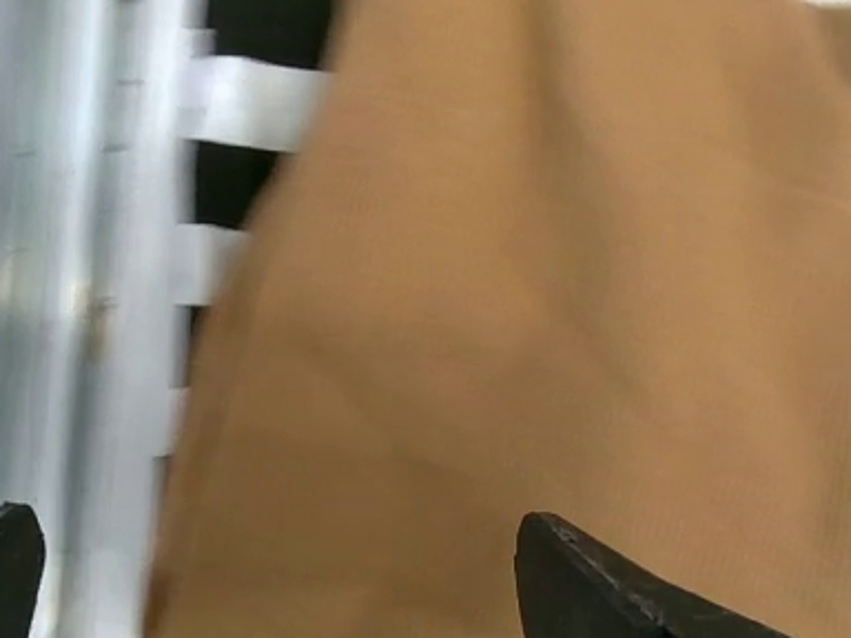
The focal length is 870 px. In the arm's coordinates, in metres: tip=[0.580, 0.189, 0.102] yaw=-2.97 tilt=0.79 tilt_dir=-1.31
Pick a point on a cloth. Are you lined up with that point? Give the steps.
Cloth: at (639, 247)
Spot straight below the gripper: (297, 493)
Error right in the picture ≈ 0.072 m
Error up in the picture ≈ 0.053 m
Picture right, in the arm's axes = (cos(yaw), sin(yaw)) = (cos(-2.97), sin(-2.97)) = (-0.985, -0.171)
Picture up, in the arm's axes = (-sin(yaw), cos(yaw)) = (0.171, -0.985)
Move = error right × picture right + error up × picture up = 0.072 × (-0.985, -0.171) + 0.053 × (0.171, -0.985) = (-0.062, -0.065) m
Goal = tip + move = (0.580, 0.189) + (-0.062, -0.065) = (0.518, 0.124) m
Length of the move = √((-0.062)² + (-0.065)²) = 0.090 m
Lined up (within 0.02 m)? 0.090 ≥ 0.02, so no
